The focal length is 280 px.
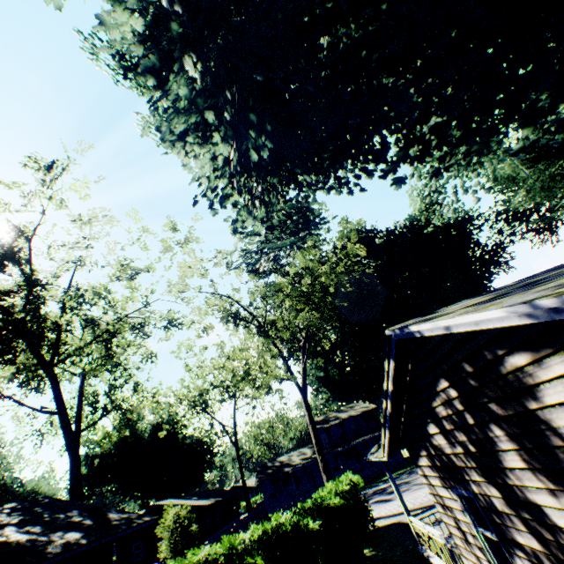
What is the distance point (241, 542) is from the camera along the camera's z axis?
1738cm

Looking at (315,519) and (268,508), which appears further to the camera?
(268,508)

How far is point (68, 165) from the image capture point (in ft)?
45.2

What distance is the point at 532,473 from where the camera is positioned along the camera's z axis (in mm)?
4039

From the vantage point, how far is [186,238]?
17.9 m

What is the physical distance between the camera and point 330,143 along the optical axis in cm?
906

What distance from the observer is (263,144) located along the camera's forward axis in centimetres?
625

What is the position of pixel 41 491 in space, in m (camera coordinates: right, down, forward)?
(-57.37, 50.00, 67.38)

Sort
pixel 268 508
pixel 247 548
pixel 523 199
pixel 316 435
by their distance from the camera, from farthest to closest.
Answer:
pixel 268 508, pixel 523 199, pixel 316 435, pixel 247 548

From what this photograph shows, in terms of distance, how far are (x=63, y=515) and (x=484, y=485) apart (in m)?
12.4

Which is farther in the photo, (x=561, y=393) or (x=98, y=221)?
(x=98, y=221)

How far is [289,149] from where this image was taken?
6.56m

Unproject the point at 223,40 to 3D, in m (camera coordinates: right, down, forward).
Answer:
(-0.77, -3.20, 3.73)

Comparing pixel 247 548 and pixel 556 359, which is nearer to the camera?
pixel 556 359

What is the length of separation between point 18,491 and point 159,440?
4634 centimetres

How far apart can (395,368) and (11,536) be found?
11416 mm

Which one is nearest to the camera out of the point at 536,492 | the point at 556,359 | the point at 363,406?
the point at 556,359

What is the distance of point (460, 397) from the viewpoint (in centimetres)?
514

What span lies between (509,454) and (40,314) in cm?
1790

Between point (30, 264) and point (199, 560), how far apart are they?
63.3 ft

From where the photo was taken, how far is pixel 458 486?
637 centimetres

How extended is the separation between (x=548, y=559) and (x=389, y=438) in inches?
177

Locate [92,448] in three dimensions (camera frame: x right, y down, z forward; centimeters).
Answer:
(-3649, 3192, 5419)
